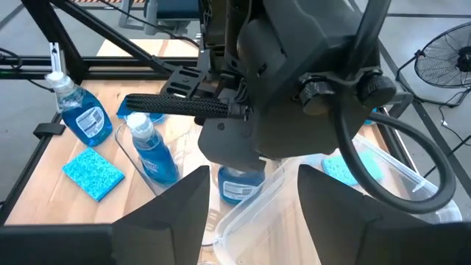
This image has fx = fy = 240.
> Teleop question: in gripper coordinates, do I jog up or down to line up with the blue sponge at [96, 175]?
down
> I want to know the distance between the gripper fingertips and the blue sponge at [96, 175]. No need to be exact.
approx 0.43 m
